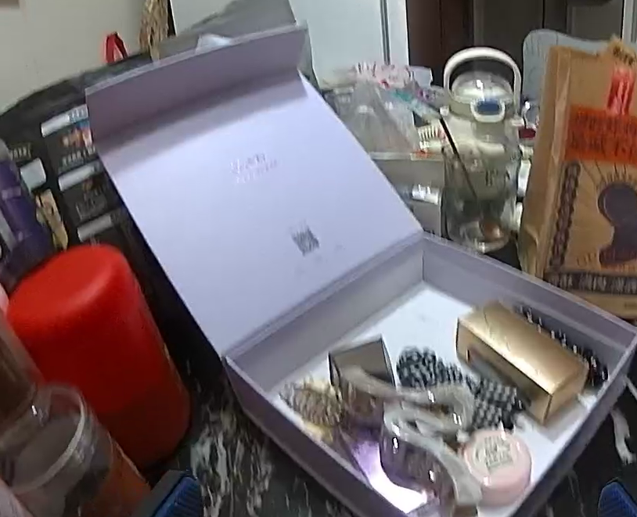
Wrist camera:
Which object, the spot at pixel x=89, y=253 or the spot at pixel x=534, y=156, has more distance to the camera? the spot at pixel x=534, y=156
What's the camera depth reading for the spot at pixel x=404, y=277? Report lengths in mm. about 447 millimetres
distance camera the spot at pixel x=510, y=93
Report lengths in mm. about 533 millimetres
hey which is further back, the spot at pixel x=308, y=87 or the spot at pixel x=437, y=419 the spot at pixel x=308, y=87
